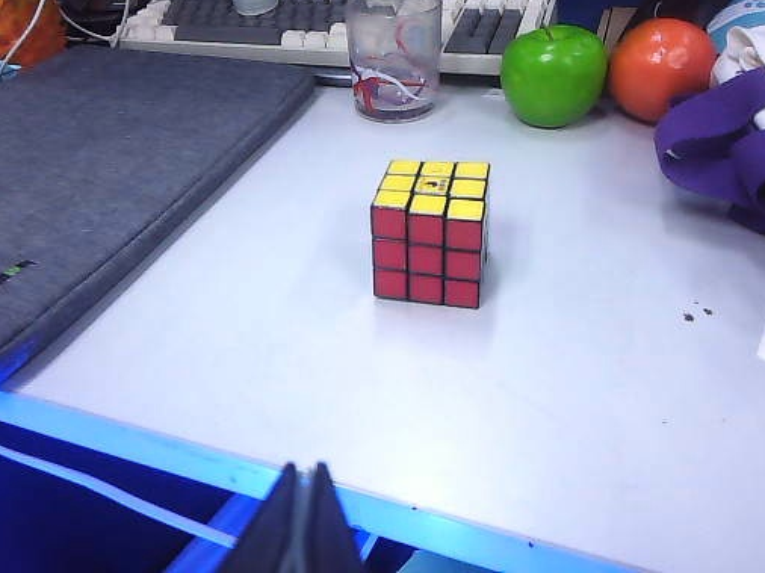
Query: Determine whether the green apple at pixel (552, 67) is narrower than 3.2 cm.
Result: No.
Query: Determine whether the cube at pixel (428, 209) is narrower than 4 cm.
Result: No.
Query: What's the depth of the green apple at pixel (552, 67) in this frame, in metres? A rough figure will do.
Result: 0.50 m.
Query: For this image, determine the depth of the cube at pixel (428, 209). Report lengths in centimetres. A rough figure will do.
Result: 34 cm.
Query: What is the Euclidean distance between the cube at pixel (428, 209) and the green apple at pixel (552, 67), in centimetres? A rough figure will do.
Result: 22 cm.
